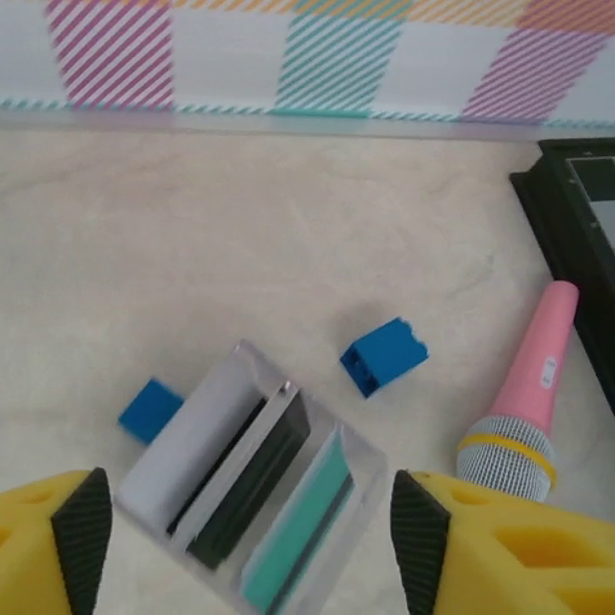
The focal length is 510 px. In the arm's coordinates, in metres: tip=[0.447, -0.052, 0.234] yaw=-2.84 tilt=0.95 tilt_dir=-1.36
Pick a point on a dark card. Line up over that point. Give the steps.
Dark card: pixel (248, 478)
Where the gripper would land: (207, 543)
Gap right in the image ≈ 0.019 m
Gap up in the image ≈ 0.029 m
Image right, in the arm's axes = (cos(yaw), sin(yaw)) = (cos(-2.84), sin(-2.84)) = (-0.955, -0.297)
Image up, in the arm's axes = (-sin(yaw), cos(yaw)) = (0.297, -0.955)
Move = gap right · image right + gap up · image up = 0.019 · (-0.955, -0.297) + 0.029 · (0.297, -0.955) = (-0.010, -0.033) m
New position = tip + move = (0.447, -0.052) + (-0.010, -0.033) = (0.437, -0.085) m
Length of the move = √((-0.010)² + (-0.033)²) = 0.034 m
Lined up before the move (within 0.02 m)? 0.034 ≥ 0.02, so no
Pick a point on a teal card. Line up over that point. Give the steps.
Teal card: pixel (300, 525)
Where the gripper would land: (207, 543)
Gap right in the image ≈ 0.047 m
Gap up in the image ≈ 0.009 m
Image right, in the arm's axes = (cos(yaw), sin(yaw)) = (cos(-2.84), sin(-2.84)) = (-0.955, -0.297)
Image up, in the arm's axes = (-sin(yaw), cos(yaw)) = (0.297, -0.955)
Move = gap right · image right + gap up · image up = 0.047 · (-0.955, -0.297) + 0.009 · (0.297, -0.955) = (-0.042, -0.023) m
New position = tip + move = (0.447, -0.052) + (-0.042, -0.023) = (0.405, -0.075) m
Length of the move = √((-0.042)² + (-0.023)²) = 0.048 m
Lined up before the move (within 0.02 m)? 0.048 ≥ 0.02, so no
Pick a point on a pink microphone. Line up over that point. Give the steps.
Pink microphone: pixel (526, 408)
Where the gripper would land: (207, 543)
Gap right in the image ≈ 0.187 m
Gap up in the image ≈ 0.072 m
Image right, in the arm's axes = (cos(yaw), sin(yaw)) = (cos(-2.84), sin(-2.84)) = (-0.955, -0.297)
Image up, in the arm's axes = (-sin(yaw), cos(yaw)) = (0.297, -0.955)
Move = gap right · image right + gap up · image up = 0.187 · (-0.955, -0.297) + 0.072 · (0.297, -0.955) = (-0.157, -0.124) m
New position = tip + move = (0.447, -0.052) + (-0.157, -0.124) = (0.290, -0.176) m
Length of the move = √((-0.157)² + (-0.124)²) = 0.200 m
Lined up before the move (within 0.02 m)? 0.200 ≥ 0.02, so no
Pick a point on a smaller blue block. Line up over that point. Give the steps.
Smaller blue block: pixel (149, 408)
Where the gripper would land: (207, 543)
Gap right in the image ≈ -0.033 m
Gap up in the image ≈ 0.070 m
Image right, in the arm's axes = (cos(yaw), sin(yaw)) = (cos(-2.84), sin(-2.84)) = (-0.955, -0.297)
Image up, in the arm's axes = (-sin(yaw), cos(yaw)) = (0.297, -0.955)
Move = gap right · image right + gap up · image up = -0.033 · (-0.955, -0.297) + 0.070 · (0.297, -0.955) = (0.052, -0.057) m
New position = tip + move = (0.447, -0.052) + (0.052, -0.057) = (0.499, -0.109) m
Length of the move = √(0.052² + (-0.057)²) = 0.077 m
Lined up before the move (within 0.02 m)? 0.077 ≥ 0.02, so no
